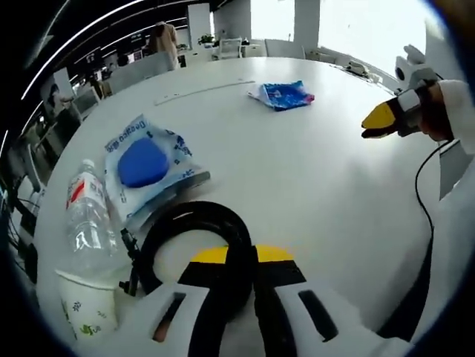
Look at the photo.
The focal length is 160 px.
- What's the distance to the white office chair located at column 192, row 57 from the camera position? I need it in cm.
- About 217.1 centimeters.
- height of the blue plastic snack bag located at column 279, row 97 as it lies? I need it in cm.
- About 2.9 centimeters.
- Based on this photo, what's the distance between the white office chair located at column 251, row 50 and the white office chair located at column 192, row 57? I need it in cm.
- About 118.9 centimeters.
